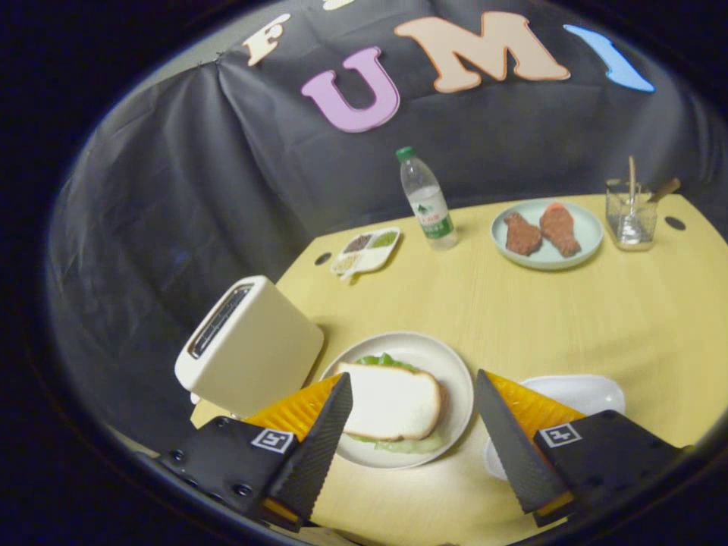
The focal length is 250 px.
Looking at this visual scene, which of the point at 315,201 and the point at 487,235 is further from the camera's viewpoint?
the point at 315,201

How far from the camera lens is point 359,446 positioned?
229mm

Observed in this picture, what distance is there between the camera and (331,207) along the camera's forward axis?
0.833 metres

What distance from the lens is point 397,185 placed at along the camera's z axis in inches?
26.66

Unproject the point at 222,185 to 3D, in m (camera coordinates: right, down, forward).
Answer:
(-0.529, -0.356, 0.739)

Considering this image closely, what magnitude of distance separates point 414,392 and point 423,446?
0.071 m

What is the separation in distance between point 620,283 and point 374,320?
1.306 ft

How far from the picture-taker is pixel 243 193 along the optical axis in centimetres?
79.2

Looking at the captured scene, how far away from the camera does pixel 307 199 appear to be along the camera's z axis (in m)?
0.841

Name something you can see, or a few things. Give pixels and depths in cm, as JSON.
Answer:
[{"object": "leafy greens", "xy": [387, 362], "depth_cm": 29.7}, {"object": "green cap", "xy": [406, 154], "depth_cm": 37.5}, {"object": "cream-coloured toaster", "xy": [252, 345], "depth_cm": 30.0}, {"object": "white tray", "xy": [585, 390], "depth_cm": 14.9}, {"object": "small white divided dish", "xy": [368, 250], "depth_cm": 58.0}, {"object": "light wooden table", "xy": [532, 319], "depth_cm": 25.6}]

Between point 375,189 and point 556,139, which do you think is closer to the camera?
point 556,139

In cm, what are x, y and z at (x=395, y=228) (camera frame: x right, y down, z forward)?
(7.6, -12.8, 61.1)

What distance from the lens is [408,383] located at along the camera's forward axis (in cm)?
24.2

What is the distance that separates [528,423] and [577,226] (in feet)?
1.435

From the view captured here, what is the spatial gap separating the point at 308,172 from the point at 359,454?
2.760 feet

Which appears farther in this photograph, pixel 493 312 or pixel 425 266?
pixel 425 266

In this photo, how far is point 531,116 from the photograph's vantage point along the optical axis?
0.350m

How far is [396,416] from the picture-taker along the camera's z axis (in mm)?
218
